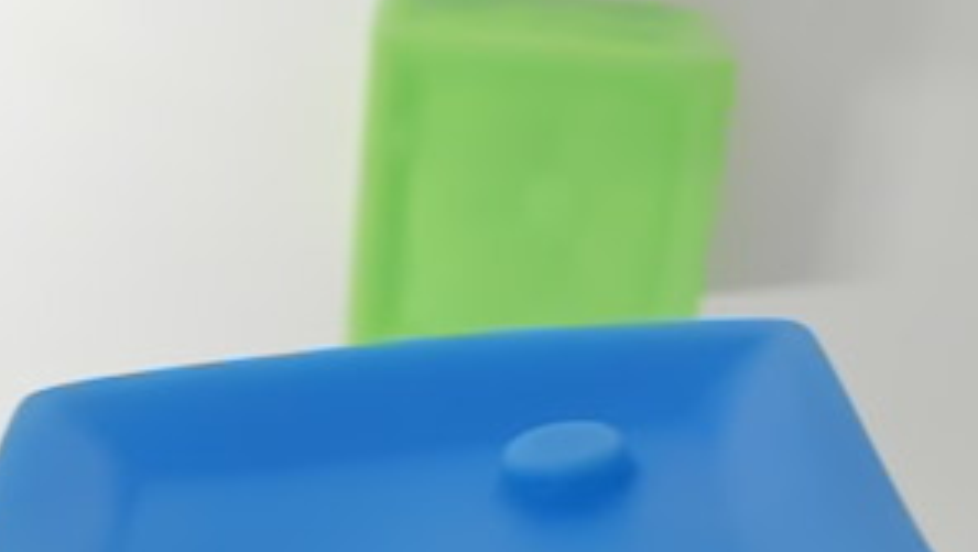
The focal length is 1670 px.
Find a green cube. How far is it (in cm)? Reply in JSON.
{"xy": [543, 143], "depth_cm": 24.5}
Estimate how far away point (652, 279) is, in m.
0.250
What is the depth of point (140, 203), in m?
0.301
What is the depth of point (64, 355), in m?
0.309
